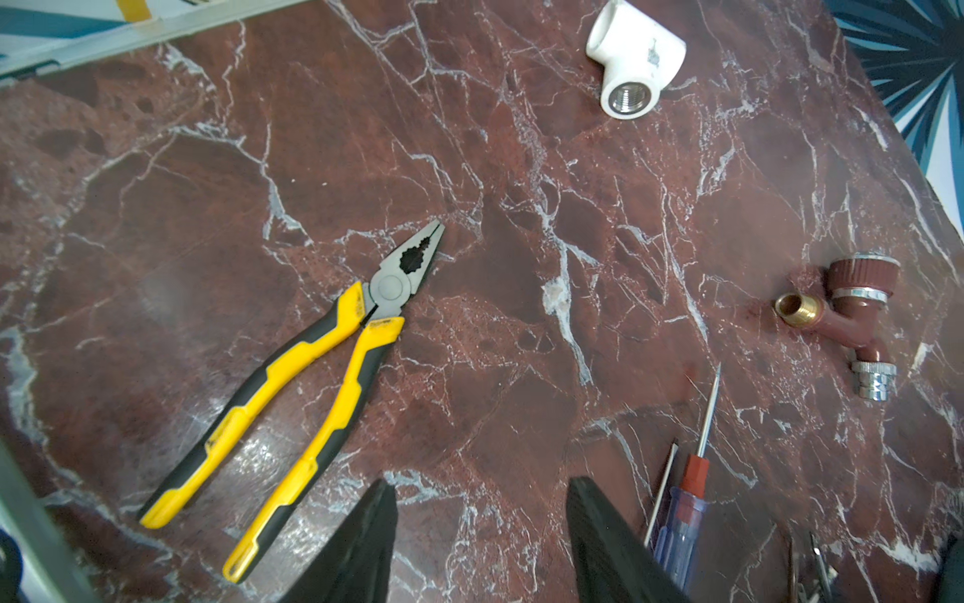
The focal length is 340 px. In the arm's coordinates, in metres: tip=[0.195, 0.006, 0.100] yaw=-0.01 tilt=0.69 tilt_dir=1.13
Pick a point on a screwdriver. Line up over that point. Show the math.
Screwdriver: at (681, 530)
Where the gripper would land: (424, 426)
Gap right in the picture ≈ 0.154 m
Gap up in the picture ≈ -0.063 m
Picture right, in the arm's axes = (cos(yaw), sin(yaw)) = (cos(-0.01), sin(-0.01)) = (1.000, -0.010)
Picture up, in the arm's axes = (-sin(yaw), cos(yaw)) = (0.010, 1.000)
Move = gap right × picture right + gap up × picture up = 0.154 × (1.000, -0.010) + (-0.063) × (0.010, 1.000) = (0.153, -0.065) m
Goal = tip + move = (0.195, 0.006) + (0.153, -0.065) = (0.348, -0.059) m
Distance to move = √(0.153² + (-0.065)²) = 0.166 m
Already lined up (within 0.02 m)? 0.166 ≥ 0.02, so no
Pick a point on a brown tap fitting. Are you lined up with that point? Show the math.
Brown tap fitting: at (861, 277)
Where the gripper would land: (424, 426)
Gap right in the picture ≈ 0.337 m
Gap up in the picture ≈ 0.091 m
Picture right, in the arm's axes = (cos(yaw), sin(yaw)) = (cos(-0.01), sin(-0.01)) = (1.000, -0.010)
Picture up, in the arm's axes = (-sin(yaw), cos(yaw)) = (0.010, 1.000)
Move = gap right × picture right + gap up × picture up = 0.337 × (1.000, -0.010) + 0.091 × (0.010, 1.000) = (0.338, 0.088) m
Goal = tip + move = (0.195, 0.006) + (0.338, 0.088) = (0.533, 0.094) m
Distance to move = √(0.338² + 0.088²) = 0.349 m
Lined up (within 0.02 m)? 0.349 ≥ 0.02, so no
